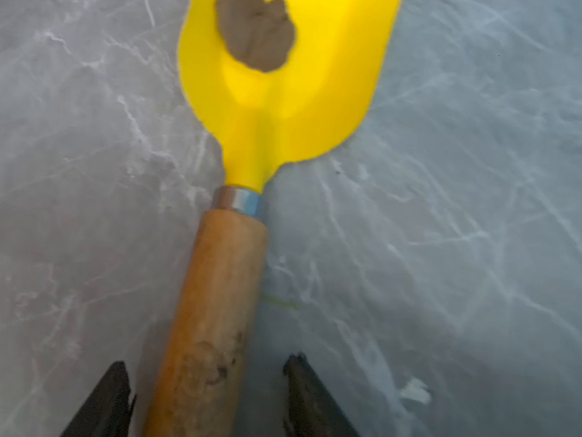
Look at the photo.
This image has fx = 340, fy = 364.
<question>Camera-to-wooden handle near x=218, y=299 range?</question>
<answer>around 9.3 cm</answer>
<question>Is the separation between the hand trowel near x=291, y=65 and the camera under 20 cm? Answer yes or no.</question>
<answer>yes</answer>
<question>Order the surface at x=233, y=127 and the surface at x=217, y=396 by distance to the camera: which is closest?</question>
<answer>the surface at x=217, y=396</answer>
<question>Could you estimate how far the surface at x=268, y=33 is from the camera?</question>
<answer>around 11.6 cm</answer>
<question>Of the surface at x=514, y=94 and the surface at x=277, y=431, which sits deeper in the scene?</question>
<answer>the surface at x=514, y=94</answer>
<question>Guess how far the surface at x=302, y=241 is from the lens.</question>
<answer>around 12.0 cm</answer>
<question>How far away from the viewer does the surface at x=328, y=353 sit?</question>
<answer>around 11.2 cm</answer>
